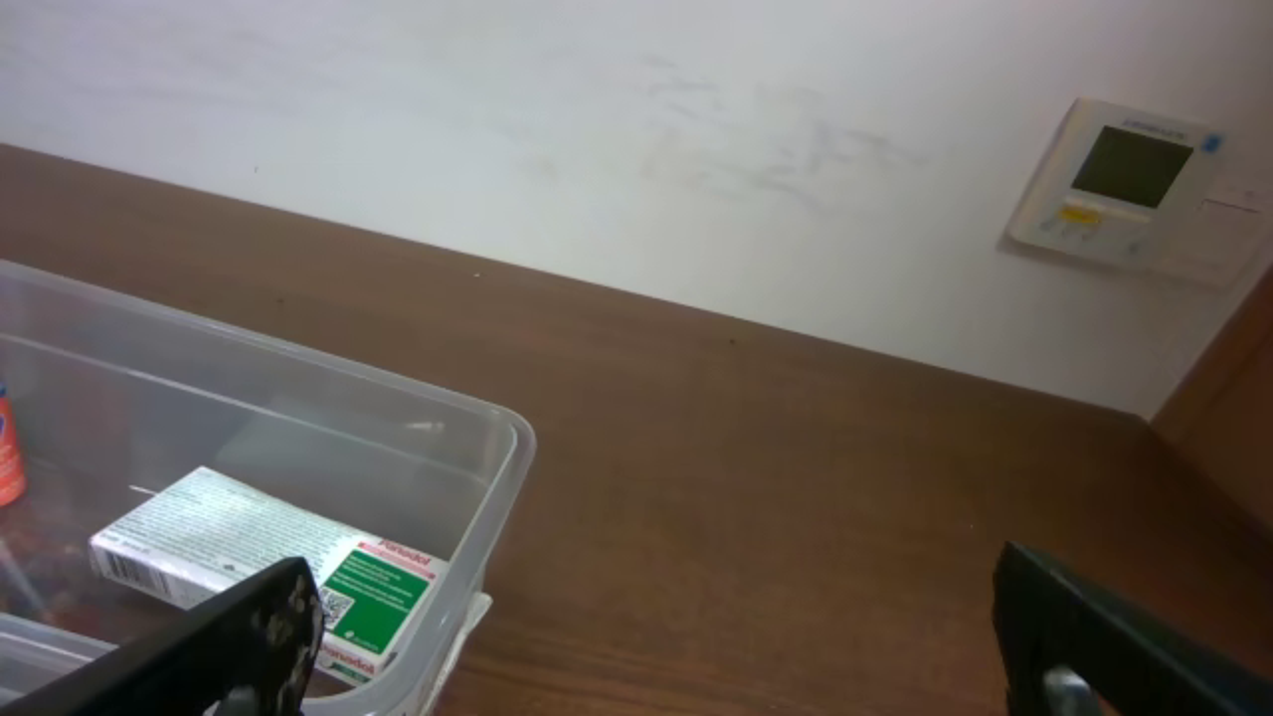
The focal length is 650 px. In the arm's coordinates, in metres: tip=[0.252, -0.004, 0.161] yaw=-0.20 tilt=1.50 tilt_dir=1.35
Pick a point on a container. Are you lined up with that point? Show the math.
Container: pixel (156, 394)
Where the gripper would land, going straight down: below the picture
Gap right in the picture ~ -0.184 m
Gap up in the picture ~ 0.167 m
Picture right, in the arm's axes = (cos(yaw), sin(yaw)) = (cos(-0.20), sin(-0.20)) = (0.980, -0.199)
Picture up, in the arm's axes = (-sin(yaw), cos(yaw)) = (0.199, 0.980)
Move = gap right * picture right + gap up * picture up = -0.184 * (0.980, -0.199) + 0.167 * (0.199, 0.980) = (-0.147, 0.200) m
Goal = tip + move = (0.252, -0.004) + (-0.147, 0.200) = (0.105, 0.196) m
Distance to move = sqrt((-0.147)**2 + 0.200**2) = 0.248 m
Lined up (within 0.02 m)? 0.248 >= 0.02, so no
